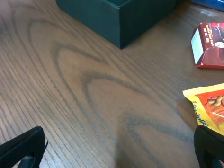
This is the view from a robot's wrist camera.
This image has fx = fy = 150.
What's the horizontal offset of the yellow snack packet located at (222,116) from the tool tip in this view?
Right by 11.9 cm.
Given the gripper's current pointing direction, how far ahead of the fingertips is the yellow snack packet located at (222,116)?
About 6.9 cm.
